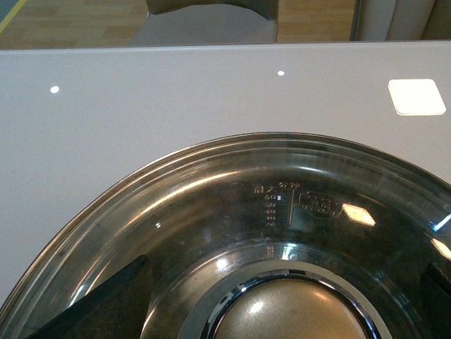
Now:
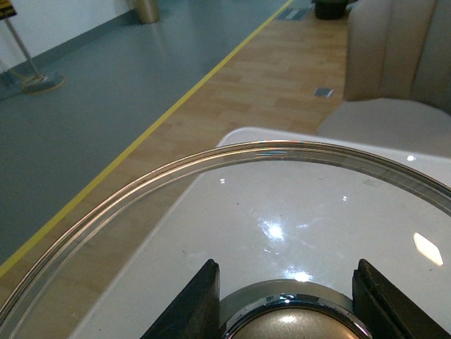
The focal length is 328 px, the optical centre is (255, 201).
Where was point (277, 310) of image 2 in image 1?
moved
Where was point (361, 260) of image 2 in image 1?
on the gripper
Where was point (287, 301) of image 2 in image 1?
moved
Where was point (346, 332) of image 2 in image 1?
moved
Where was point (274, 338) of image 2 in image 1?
moved
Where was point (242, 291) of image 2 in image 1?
on the gripper
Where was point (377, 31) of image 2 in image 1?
out of view
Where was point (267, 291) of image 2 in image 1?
on the gripper
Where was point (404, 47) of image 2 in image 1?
out of view
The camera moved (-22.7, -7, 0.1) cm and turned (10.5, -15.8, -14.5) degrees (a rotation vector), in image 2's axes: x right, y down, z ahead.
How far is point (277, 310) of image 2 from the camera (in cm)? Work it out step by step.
Match in image 1: it moved, so can't triangulate
Depth ~ 7.7 cm
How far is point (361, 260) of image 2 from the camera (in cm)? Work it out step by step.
Match in image 1: it moves with the camera, so can't triangulate
Depth ~ 9.8 cm
